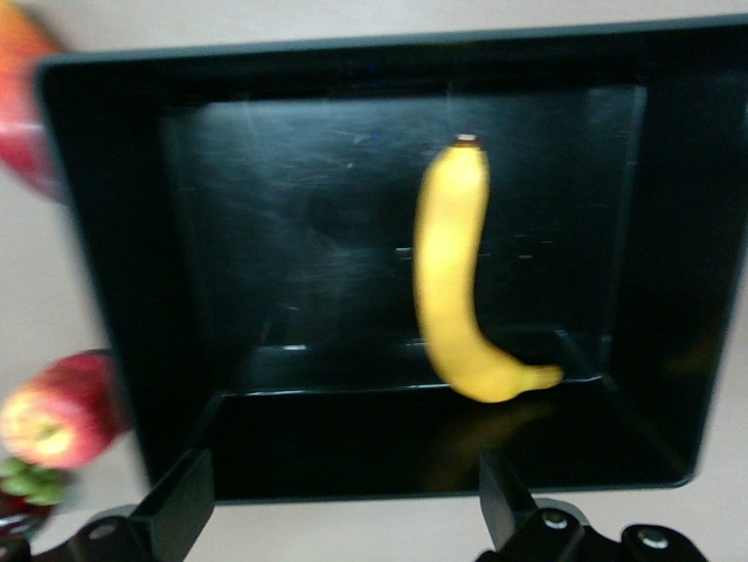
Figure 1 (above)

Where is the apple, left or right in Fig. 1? left
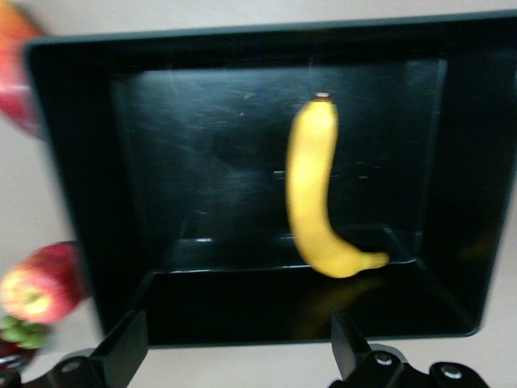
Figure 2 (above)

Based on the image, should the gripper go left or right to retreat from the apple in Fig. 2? right
